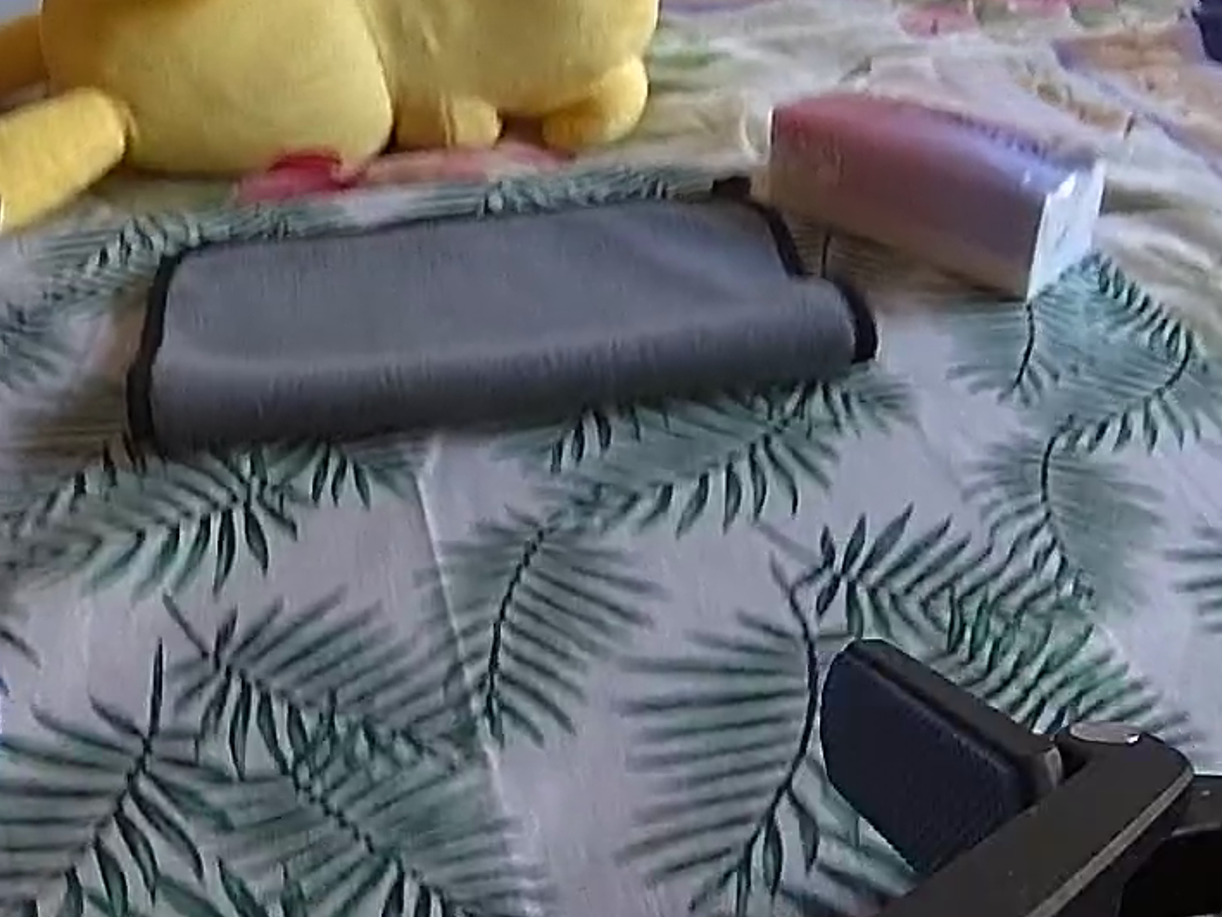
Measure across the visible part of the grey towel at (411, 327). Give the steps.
Physical size ≈ 29.0 cm
Endpoints: (140, 352), (839, 289)
Size in pixels = sqrt((839 - 140)^2 + (352 - 289)^2) = 702 px
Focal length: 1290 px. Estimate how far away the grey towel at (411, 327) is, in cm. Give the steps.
Distance from the camera = focal length * physical size / size in pixels = 1290 * 29.0 / 702 = 53.3 cm
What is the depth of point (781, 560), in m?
0.412
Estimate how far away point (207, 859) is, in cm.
31.6
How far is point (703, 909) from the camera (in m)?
0.288
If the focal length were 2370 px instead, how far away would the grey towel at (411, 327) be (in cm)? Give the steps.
Distance from the camera = focal length * physical size / size in pixels = 2370 * 29.0 / 702 = 97.9 cm
